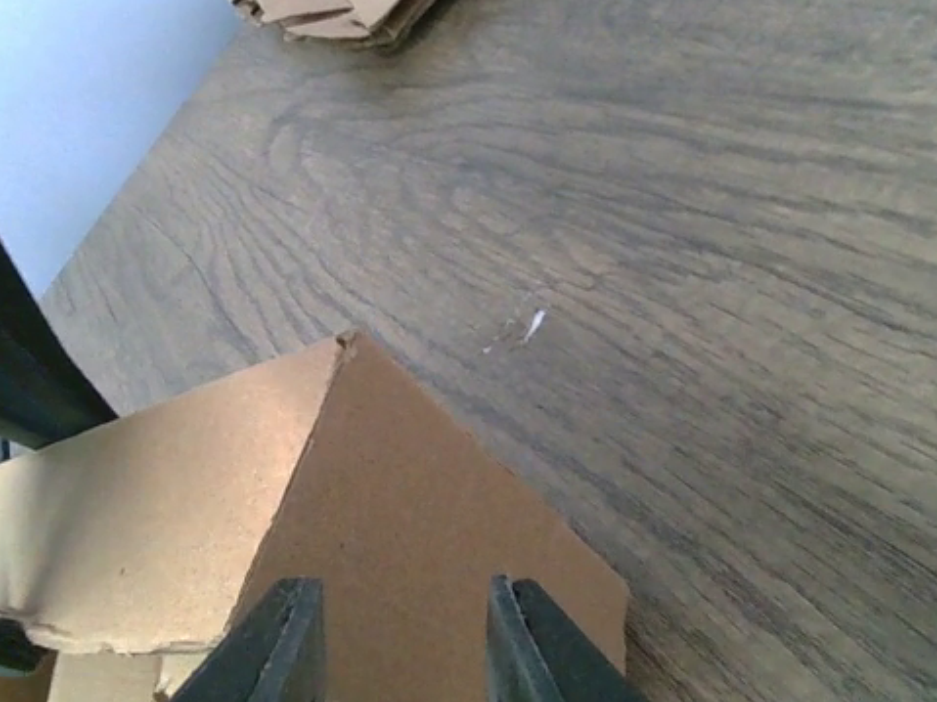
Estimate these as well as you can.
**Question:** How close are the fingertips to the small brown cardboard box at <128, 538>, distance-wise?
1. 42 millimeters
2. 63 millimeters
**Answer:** 2

